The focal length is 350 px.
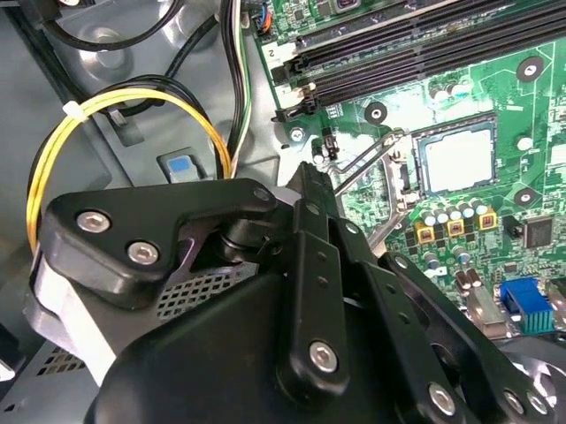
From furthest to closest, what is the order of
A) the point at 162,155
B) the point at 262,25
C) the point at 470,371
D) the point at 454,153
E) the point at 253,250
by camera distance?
1. the point at 162,155
2. the point at 454,153
3. the point at 262,25
4. the point at 253,250
5. the point at 470,371

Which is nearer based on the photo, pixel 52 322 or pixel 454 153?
pixel 52 322

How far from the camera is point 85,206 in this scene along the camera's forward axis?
7.6 centimetres

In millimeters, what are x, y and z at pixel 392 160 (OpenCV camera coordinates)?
(63, -28, 200)

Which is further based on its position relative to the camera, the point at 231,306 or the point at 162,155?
the point at 162,155

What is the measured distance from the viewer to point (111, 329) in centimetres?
6.6

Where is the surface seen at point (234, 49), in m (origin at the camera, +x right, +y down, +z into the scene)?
(-0.023, -0.078, 0.170)

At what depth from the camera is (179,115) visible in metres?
0.21

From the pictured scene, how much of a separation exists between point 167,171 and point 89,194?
0.15 metres

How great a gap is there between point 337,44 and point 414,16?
36 mm

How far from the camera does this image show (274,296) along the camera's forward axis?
0.269 feet

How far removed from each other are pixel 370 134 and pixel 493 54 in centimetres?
6.8

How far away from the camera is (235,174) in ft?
0.70

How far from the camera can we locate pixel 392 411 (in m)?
0.07

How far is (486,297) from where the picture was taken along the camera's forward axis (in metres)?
0.24

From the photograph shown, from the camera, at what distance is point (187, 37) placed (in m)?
0.18

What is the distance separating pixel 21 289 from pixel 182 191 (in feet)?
0.33

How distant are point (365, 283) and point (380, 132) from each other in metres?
0.12

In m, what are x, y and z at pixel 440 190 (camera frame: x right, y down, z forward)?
(0.092, -0.011, 0.201)

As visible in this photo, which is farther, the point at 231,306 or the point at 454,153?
the point at 454,153

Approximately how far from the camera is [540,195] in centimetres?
20.7

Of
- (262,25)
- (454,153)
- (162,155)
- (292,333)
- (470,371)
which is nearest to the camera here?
(292,333)
